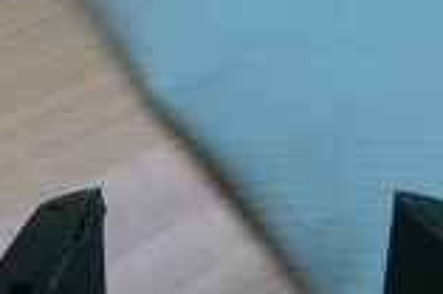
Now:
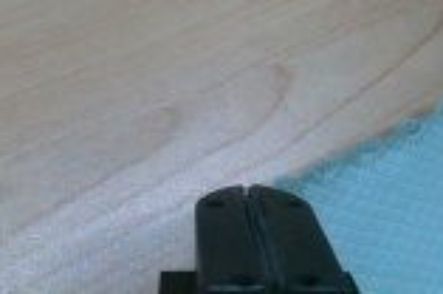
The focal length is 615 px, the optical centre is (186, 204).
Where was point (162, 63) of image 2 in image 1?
out of view
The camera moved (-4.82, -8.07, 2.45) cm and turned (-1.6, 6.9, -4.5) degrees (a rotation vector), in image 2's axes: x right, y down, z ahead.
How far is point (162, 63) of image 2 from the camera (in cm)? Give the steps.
Match in image 1: out of view, so can't triangulate
Depth ≈ 15.4 cm
